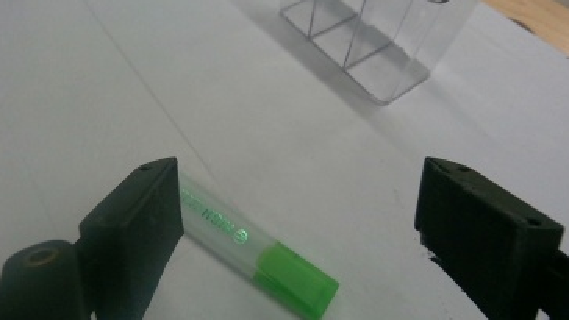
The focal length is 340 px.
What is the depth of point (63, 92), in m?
0.243
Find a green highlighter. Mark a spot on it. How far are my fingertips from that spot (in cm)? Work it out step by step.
Where the fingertips would meet: pixel (295, 178), depth ≈ 11.2 cm
Green highlighter: pixel (283, 273), depth ≈ 17.4 cm
Ahead = object depth − fingertip depth = 17.4 − 11.2 = 6.2 cm
Right of the fingertips ≈ -0.1 cm
Down from the fingertips ≈ 5.3 cm
Total distance = √(ahead² + right² + down²) = √(6.2² + (-0.1)² + 5.3²) = 8.2 cm
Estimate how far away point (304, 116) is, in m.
0.241
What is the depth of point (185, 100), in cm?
24.4
